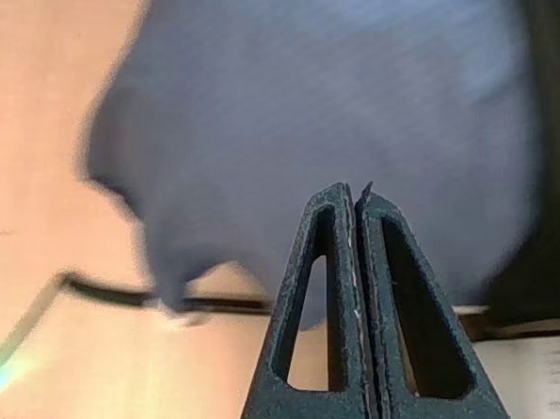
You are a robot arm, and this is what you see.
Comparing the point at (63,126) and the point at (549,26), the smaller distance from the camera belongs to the point at (549,26).
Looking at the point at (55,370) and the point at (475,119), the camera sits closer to the point at (475,119).
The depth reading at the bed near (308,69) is 0.35 m.
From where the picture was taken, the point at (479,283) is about 0.44 m away.
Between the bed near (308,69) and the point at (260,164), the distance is 0.06 m.
